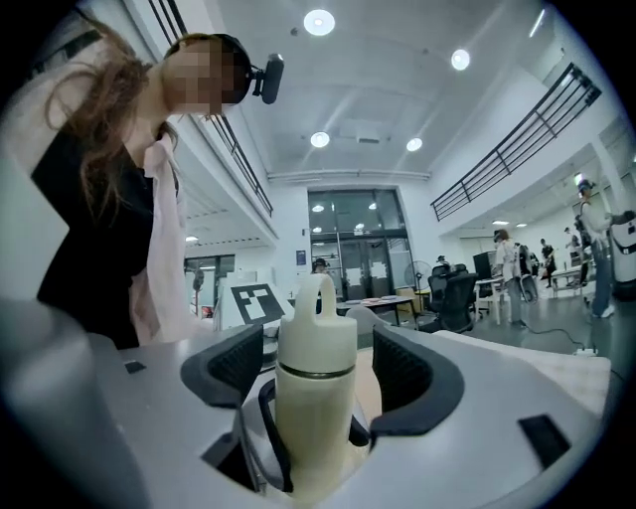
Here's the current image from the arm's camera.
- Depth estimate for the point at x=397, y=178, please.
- 200.7 inches
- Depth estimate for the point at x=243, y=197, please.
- 93.5 inches
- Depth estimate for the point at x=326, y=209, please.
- 201.2 inches
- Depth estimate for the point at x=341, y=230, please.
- 194.3 inches
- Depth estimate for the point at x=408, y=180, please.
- 200.7 inches
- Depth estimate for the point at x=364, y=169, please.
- 190.9 inches
